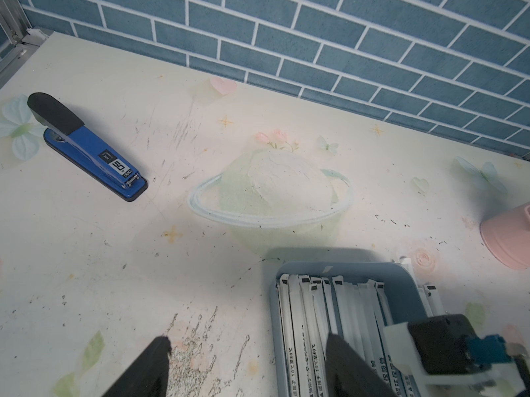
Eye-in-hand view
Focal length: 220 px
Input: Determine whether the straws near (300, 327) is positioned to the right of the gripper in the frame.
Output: Yes
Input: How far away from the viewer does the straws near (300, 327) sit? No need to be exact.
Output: 25 centimetres
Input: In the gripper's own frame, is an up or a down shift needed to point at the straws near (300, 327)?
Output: Down
